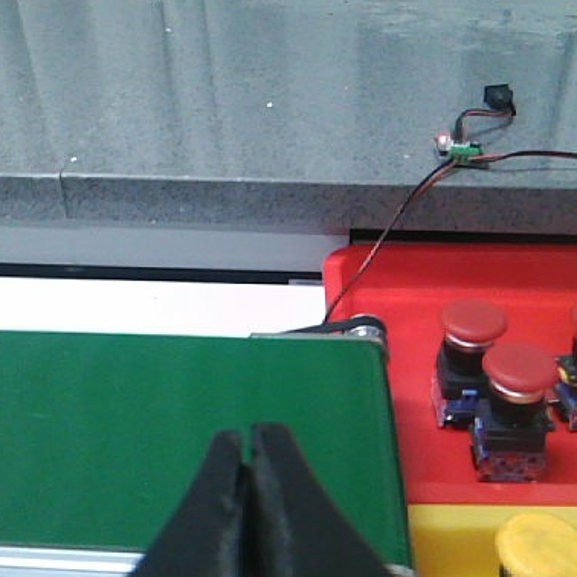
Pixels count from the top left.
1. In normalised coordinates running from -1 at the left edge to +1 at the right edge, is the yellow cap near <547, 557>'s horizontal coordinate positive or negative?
positive
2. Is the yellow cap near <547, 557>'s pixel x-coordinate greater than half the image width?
yes
